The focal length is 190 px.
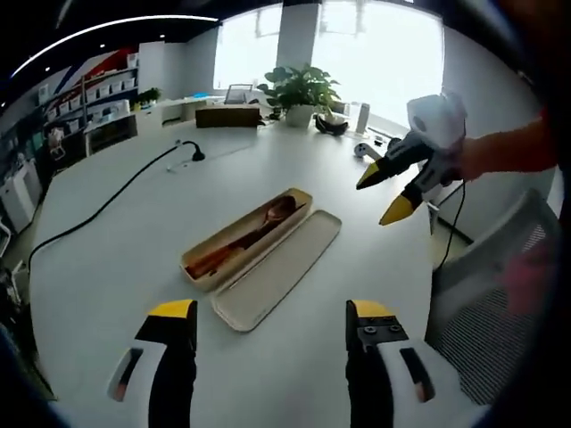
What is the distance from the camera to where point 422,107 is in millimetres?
149

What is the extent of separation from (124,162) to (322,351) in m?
0.690

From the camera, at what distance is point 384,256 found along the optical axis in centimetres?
26.7

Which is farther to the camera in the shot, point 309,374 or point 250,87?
point 250,87

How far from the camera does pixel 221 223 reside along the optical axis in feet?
0.943

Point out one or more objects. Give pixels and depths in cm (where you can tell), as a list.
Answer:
- white bench (107, 259)
- small black microphone (196, 155): 45.1 cm
- cutlery case (244, 236): 25.9 cm
- brown box (228, 116): 75.1 cm
- potted plant (299, 92): 76.9 cm
- black cable (98, 209)

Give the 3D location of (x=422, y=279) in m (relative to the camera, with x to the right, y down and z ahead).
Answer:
(0.235, 0.104, 0.230)

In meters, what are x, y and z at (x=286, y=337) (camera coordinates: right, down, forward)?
(0.008, 0.125, 0.165)

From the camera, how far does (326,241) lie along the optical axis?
282 mm

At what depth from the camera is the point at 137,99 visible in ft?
6.458

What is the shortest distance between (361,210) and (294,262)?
201 mm

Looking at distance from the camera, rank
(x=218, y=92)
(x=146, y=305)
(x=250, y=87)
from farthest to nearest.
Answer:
(x=218, y=92) > (x=250, y=87) > (x=146, y=305)

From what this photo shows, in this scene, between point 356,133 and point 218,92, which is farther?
point 218,92

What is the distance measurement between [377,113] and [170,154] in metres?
2.360

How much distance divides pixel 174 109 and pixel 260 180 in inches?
161.90

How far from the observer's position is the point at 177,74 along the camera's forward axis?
10.932ft

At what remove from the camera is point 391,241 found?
297 mm

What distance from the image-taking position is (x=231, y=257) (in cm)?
22.7
